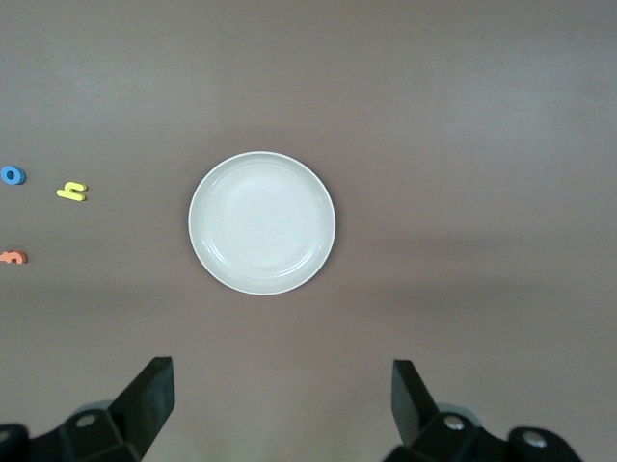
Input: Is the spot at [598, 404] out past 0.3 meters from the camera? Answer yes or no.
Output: Yes
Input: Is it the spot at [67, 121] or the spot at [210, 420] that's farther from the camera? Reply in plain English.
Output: It would be the spot at [210, 420].
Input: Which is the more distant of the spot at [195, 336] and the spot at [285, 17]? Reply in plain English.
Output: The spot at [195, 336], it's more distant.
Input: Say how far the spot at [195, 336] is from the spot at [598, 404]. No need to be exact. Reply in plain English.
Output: That's roughly 0.66 meters.
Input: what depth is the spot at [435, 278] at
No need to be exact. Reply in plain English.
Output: The depth is 0.55 meters.
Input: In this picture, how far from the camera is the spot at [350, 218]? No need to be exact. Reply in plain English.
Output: Estimated at 0.53 meters.
